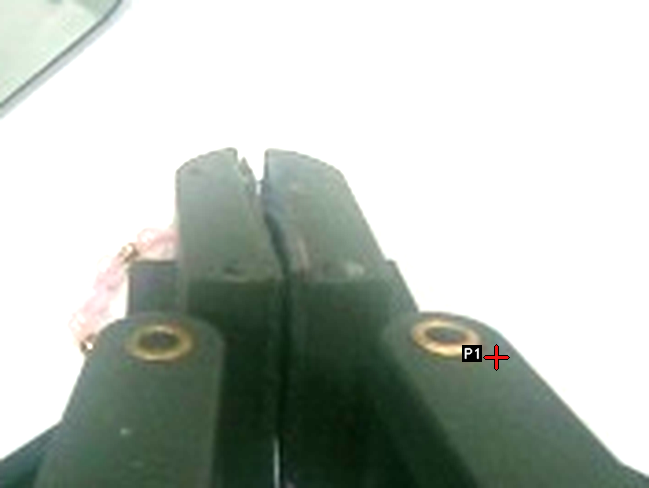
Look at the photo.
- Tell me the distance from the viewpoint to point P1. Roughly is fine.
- 72 millimeters
